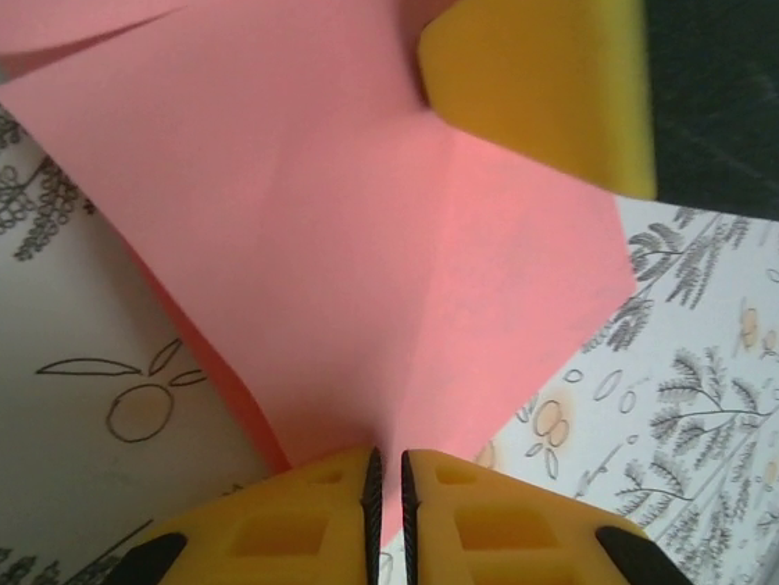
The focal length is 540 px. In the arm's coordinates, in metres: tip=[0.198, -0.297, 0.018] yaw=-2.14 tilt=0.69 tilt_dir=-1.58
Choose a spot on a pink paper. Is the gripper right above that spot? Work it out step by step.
Pink paper: at (393, 274)
Where the gripper would land: (381, 466)
Offset right in the picture ≈ 0.003 m
Offset up in the picture ≈ 0.034 m
Picture right, in the arm's axes = (cos(yaw), sin(yaw)) = (cos(-2.14), sin(-2.14)) = (-0.539, -0.842)
Picture up, in the arm's axes = (-sin(yaw), cos(yaw)) = (0.842, -0.539)
Move = offset right * picture right + offset up * picture up = 0.003 * (-0.539, -0.842) + 0.034 * (0.842, -0.539) = (0.027, -0.021) m
Goal = tip + move = (0.198, -0.297) + (0.027, -0.021) = (0.225, -0.318) m
Distance to move = sqrt(0.027^2 + (-0.021)^2) = 0.034 m
Lined up (within 0.02 m)? 0.034 >= 0.02, so no
